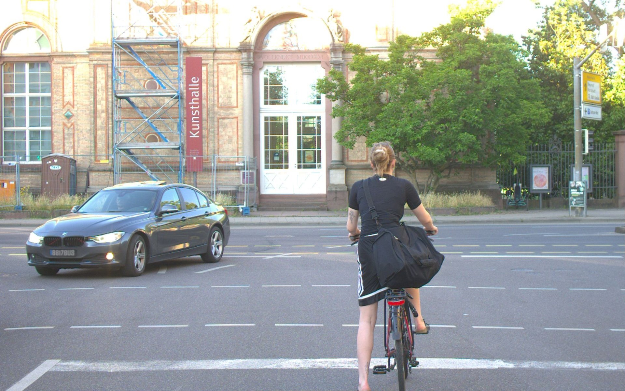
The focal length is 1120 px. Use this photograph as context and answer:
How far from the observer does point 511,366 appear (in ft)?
29.8

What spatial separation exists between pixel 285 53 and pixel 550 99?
38.1 feet

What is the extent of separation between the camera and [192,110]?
142 ft

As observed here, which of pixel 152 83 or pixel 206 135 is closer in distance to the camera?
pixel 206 135

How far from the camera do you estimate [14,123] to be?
152 feet

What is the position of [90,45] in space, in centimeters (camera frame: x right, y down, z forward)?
(-899, -592, 4557)

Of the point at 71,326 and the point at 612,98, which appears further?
the point at 612,98

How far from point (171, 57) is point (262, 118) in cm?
441

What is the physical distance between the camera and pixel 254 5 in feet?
147

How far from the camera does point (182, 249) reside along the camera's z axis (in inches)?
728

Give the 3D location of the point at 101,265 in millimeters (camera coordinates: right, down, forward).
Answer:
(-3216, 1121, 17130)

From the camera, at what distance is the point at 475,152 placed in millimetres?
40746

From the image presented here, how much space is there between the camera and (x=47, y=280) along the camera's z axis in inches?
668

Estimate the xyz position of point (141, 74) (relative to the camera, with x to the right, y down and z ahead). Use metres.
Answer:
(-6.79, -4.66, 44.84)

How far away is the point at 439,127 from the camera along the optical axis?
130ft

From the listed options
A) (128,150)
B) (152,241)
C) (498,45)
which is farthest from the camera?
(128,150)

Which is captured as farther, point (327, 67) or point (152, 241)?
point (327, 67)

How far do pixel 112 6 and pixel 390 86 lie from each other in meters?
12.0

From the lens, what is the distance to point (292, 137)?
148 feet

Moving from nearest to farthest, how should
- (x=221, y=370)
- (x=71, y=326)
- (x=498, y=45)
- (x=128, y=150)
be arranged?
(x=221, y=370) → (x=71, y=326) → (x=498, y=45) → (x=128, y=150)

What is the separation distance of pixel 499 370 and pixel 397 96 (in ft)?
119

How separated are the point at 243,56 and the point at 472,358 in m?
36.2

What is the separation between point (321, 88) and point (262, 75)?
2.49 metres
